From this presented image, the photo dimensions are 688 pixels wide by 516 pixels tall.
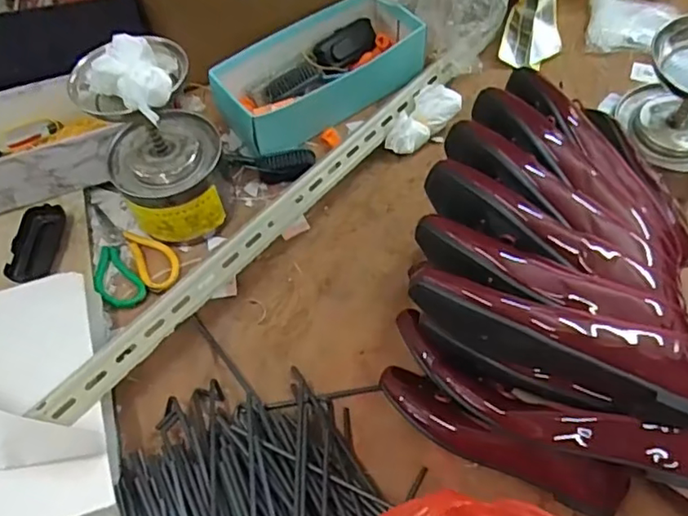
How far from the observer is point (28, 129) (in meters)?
0.84

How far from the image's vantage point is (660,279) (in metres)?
0.49

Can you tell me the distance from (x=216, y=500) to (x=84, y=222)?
0.42 meters

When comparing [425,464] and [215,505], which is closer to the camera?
[215,505]

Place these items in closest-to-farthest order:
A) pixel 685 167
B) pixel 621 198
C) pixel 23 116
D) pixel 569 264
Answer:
1. pixel 569 264
2. pixel 621 198
3. pixel 685 167
4. pixel 23 116

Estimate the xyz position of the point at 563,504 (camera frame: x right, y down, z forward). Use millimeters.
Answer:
(218, 245, 594)

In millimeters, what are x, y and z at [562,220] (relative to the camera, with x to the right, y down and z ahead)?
(180, -31, 492)

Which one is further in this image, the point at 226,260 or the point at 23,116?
the point at 23,116

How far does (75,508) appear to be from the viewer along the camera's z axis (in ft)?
1.80

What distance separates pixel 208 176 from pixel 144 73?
0.17 metres

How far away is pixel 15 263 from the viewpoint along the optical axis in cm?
73.9

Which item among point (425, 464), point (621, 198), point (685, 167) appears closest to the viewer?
point (621, 198)

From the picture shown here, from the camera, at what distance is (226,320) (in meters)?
0.72

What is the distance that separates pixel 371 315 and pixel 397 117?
27.9cm

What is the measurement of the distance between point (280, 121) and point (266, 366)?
0.33 metres

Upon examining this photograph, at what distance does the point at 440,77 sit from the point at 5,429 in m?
0.70

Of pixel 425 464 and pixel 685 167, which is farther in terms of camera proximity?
pixel 685 167

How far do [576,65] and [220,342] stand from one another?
675mm

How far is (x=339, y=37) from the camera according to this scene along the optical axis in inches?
34.29

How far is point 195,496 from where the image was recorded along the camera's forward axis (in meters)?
0.57

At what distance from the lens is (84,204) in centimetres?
80.8

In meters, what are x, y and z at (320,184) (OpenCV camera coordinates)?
(-0.030, -0.092, 0.756)

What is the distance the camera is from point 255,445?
596 millimetres
